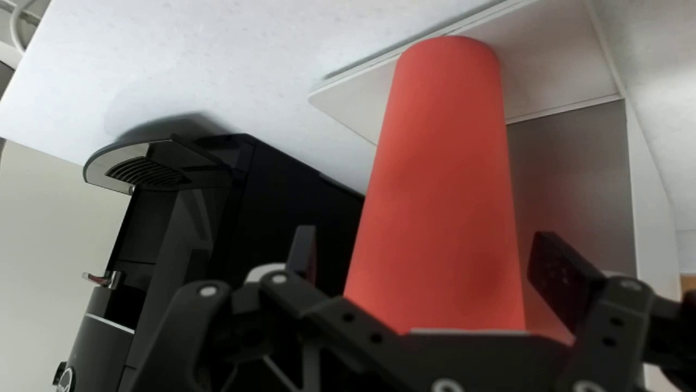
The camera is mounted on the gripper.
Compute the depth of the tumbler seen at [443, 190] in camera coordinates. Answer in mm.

171 mm.

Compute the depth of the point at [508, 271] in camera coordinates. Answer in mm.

164 mm.

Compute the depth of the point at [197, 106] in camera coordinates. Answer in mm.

370 mm.

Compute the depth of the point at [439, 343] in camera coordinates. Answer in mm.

91 mm.

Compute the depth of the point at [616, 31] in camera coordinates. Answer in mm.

217 mm.

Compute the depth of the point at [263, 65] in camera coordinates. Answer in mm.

295 mm.

